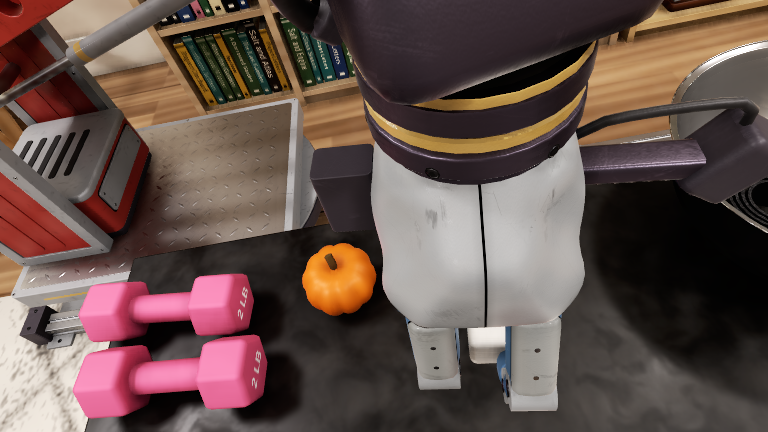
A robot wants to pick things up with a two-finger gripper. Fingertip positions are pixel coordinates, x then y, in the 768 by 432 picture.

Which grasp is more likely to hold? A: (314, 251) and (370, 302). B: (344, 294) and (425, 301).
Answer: A

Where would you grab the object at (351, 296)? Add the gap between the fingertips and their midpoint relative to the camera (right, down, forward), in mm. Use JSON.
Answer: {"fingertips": [[314, 313], [360, 242]], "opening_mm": 88, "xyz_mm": [-46, 61, 461]}

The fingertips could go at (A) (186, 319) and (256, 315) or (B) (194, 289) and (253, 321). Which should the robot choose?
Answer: A

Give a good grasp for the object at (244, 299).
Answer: [[189, 339], [257, 275]]

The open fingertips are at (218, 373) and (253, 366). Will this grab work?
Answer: No

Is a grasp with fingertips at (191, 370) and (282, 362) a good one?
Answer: Yes

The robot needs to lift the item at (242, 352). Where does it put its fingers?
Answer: [[194, 374], [278, 365]]

